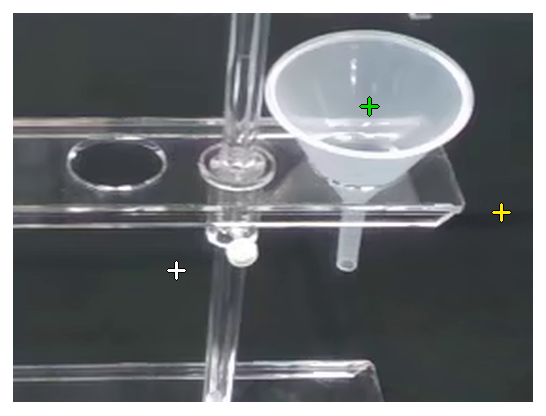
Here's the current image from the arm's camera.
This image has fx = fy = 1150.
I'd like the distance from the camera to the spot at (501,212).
Looks like 84.9cm.
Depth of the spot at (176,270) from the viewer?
75.9cm from the camera.
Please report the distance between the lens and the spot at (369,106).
I'd estimate 55.5cm.
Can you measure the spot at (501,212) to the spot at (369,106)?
I get 32.1cm.
